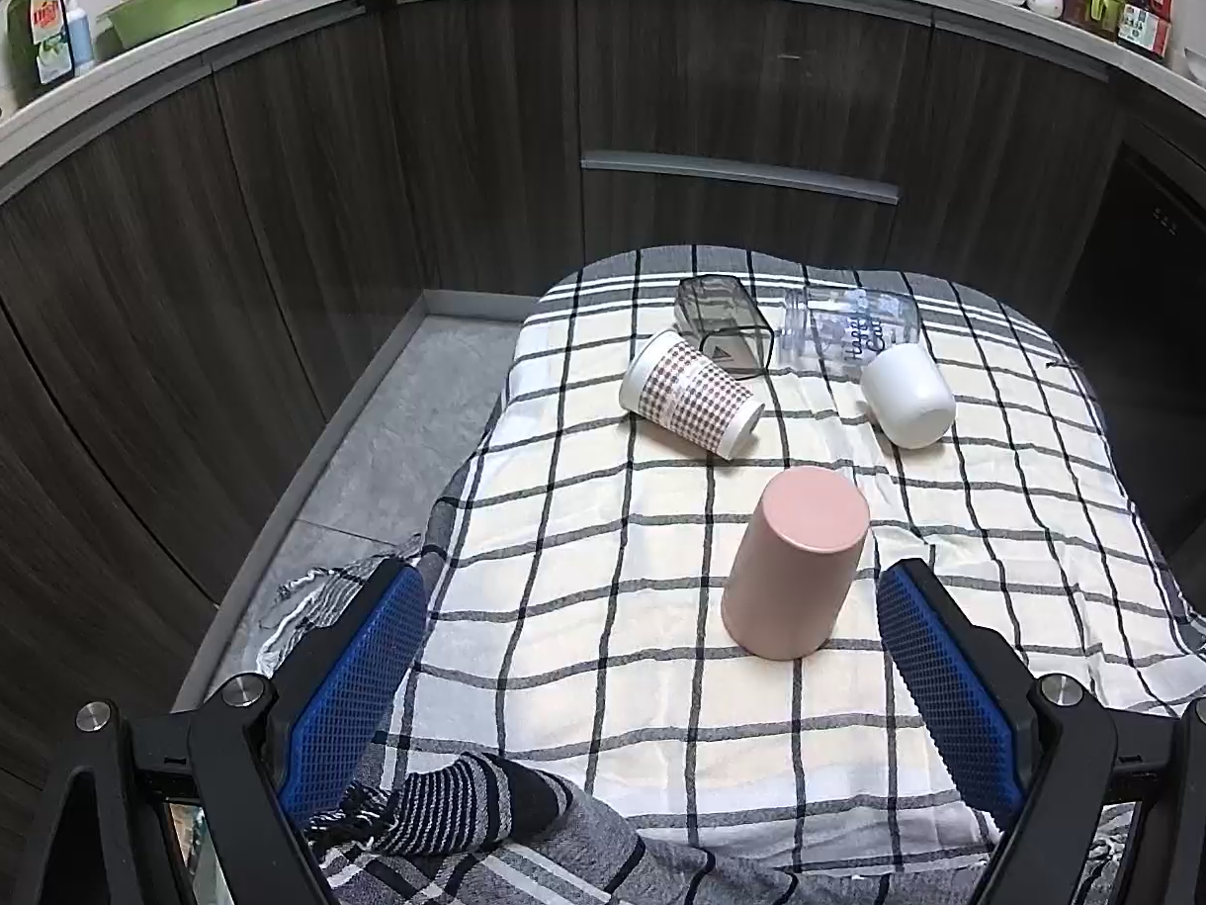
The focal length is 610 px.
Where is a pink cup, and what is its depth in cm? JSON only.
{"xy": [798, 556], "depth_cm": 28.2}
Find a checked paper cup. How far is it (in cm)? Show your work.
Position in the image: (671, 386)
Opposite edges: (633, 361), (754, 427)
Apparent size = sqrt((754 - 633)**2 + (427 - 361)**2) = 138 px
Real size ~ 10.0 cm
Distance from the camera = focal length * real size / apparent size = 610 * 10.0 / 138 = 44.2 cm
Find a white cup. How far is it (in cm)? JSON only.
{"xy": [907, 395], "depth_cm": 44.4}
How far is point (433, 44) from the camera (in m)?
0.93
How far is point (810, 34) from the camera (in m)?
0.84
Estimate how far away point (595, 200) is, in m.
1.12
